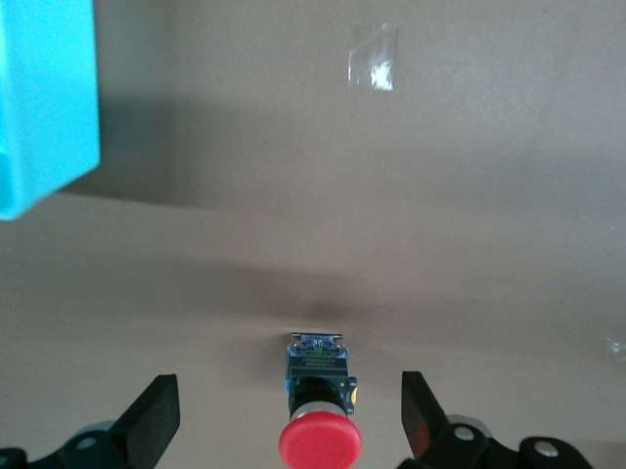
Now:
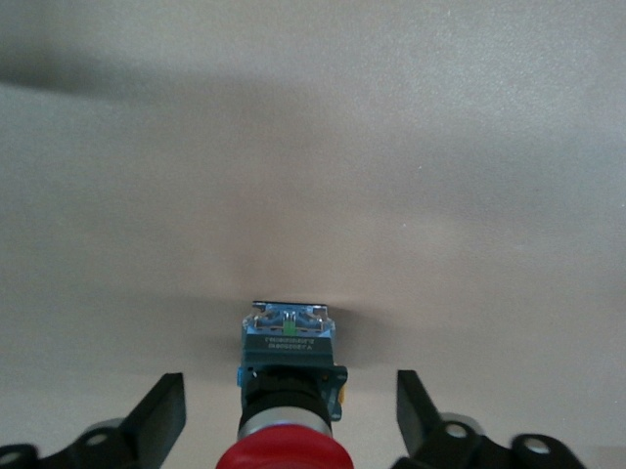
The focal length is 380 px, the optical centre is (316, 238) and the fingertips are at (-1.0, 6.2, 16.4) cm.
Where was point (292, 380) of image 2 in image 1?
[322, 386]
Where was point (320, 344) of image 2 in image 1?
[339, 362]
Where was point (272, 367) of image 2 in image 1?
[308, 378]
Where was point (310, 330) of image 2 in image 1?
[332, 353]
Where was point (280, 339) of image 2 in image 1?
[313, 359]
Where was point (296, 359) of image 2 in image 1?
[324, 372]
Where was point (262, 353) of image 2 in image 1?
[301, 369]
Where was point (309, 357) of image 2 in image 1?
[332, 371]
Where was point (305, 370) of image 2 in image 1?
[330, 380]
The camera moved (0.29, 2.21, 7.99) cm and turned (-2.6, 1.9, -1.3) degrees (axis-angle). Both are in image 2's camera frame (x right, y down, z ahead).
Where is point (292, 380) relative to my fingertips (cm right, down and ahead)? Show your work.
In image 1: (322, 386)
Lens distortion: small, but the parallax is too slight for a reliable depth
Estimated depth ≈ 14.1 cm
Right of the camera = (x - centre x) · depth / focal length = (292 - 316) · 14.1 / 380 = -0.9 cm
Down from the camera = (y - centre y) · depth / focal length = (380 - 238) · 14.1 / 380 = 5.3 cm
From the fingertips = (right, down, depth) - fingertips = (-0.9, 5.3, 14.1) - (-1.0, 6.2, 16.4) = (0.1, -0.9, -2.3) cm
Between the fingers? maybe
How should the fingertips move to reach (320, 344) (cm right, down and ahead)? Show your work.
In image 1: (339, 362)
Lens distortion: small
Without the rotation = (339, 362) rotated by (2.6, -1.9, 1.3) degrees = (324, 343)
Parallax in x = 324 - 320 = 4 px, too small to triangulate
Estimated depth ≈ 15.6 cm
Right of the camera = (x - centre x) · depth / focal length = (320 - 316) · 15.6 / 380 = 0.2 cm
Down from the camera = (y - centre y) · depth / focal length = (344 - 238) · 15.6 / 380 = 4.4 cm
From the fingertips = (right, down, depth) - fingertips = (0.2, 4.4, 15.6) - (-1.0, 6.2, 16.4) = (1.2, -1.8, -0.8) cm
Between the fingers? no
